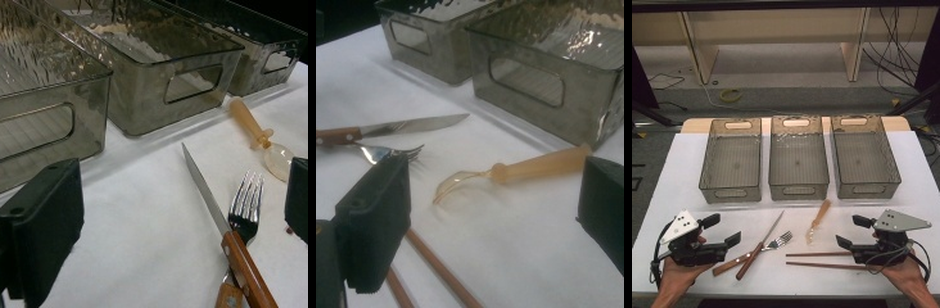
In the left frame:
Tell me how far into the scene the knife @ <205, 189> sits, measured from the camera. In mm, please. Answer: 222 mm.
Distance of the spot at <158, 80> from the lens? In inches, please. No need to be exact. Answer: 9 in.
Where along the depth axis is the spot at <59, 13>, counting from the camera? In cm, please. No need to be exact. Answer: 29 cm.
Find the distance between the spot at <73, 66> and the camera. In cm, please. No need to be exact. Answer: 24 cm.
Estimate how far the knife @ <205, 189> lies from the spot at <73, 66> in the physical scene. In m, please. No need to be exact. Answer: 0.15 m.
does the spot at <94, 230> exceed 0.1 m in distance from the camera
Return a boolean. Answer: True
